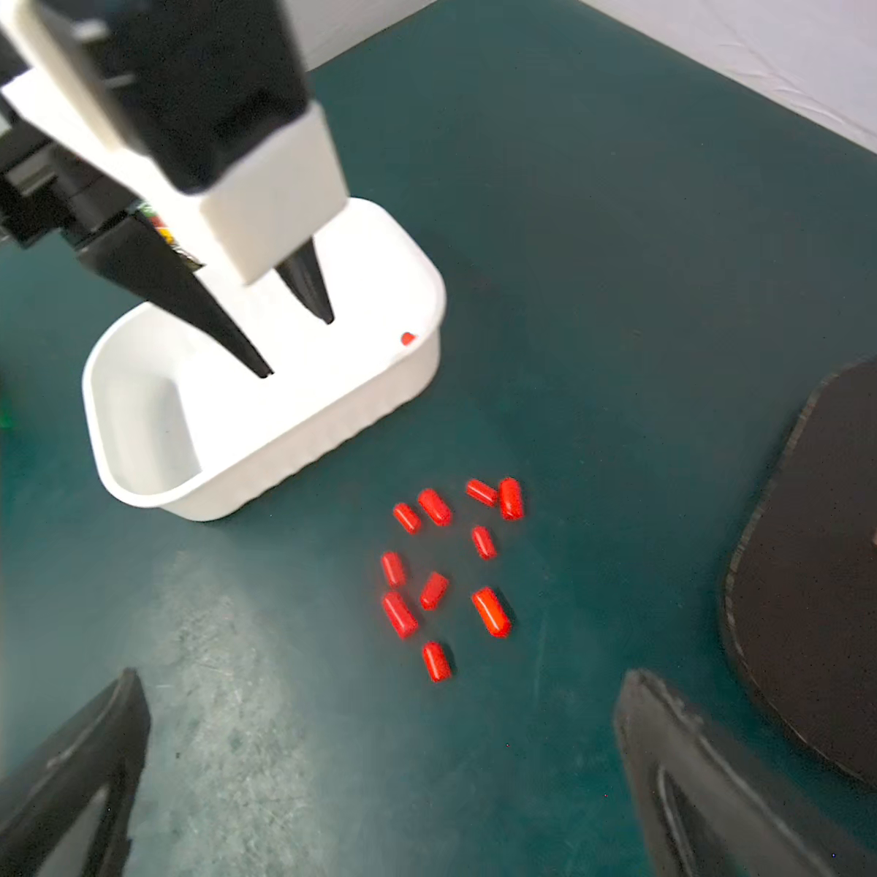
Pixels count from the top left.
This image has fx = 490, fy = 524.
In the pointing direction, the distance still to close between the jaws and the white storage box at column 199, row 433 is 11 inches.
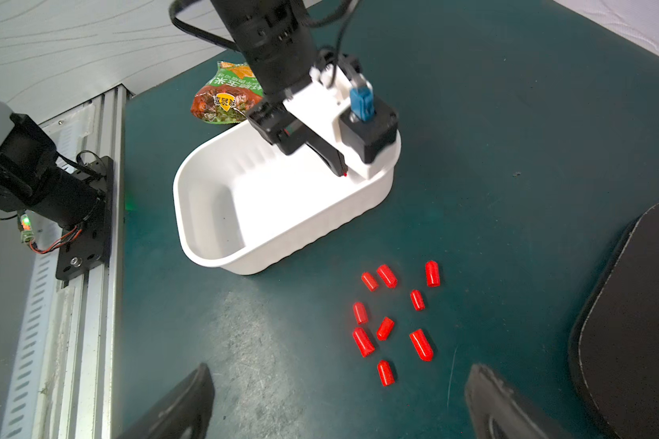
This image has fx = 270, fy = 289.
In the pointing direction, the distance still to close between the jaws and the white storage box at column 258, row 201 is 11 inches.
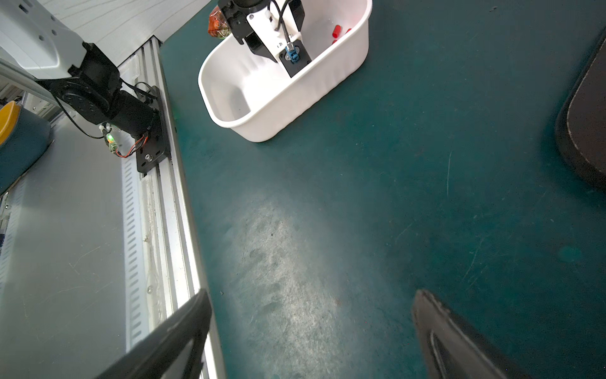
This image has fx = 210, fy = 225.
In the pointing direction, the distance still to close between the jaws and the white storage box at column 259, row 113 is 8 inches.
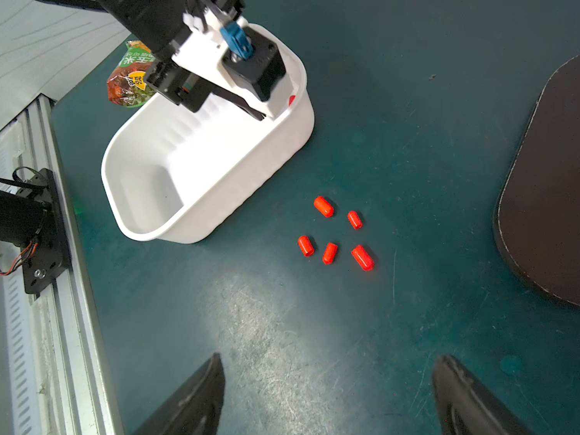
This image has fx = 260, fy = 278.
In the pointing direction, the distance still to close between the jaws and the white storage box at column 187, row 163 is 12 inches.
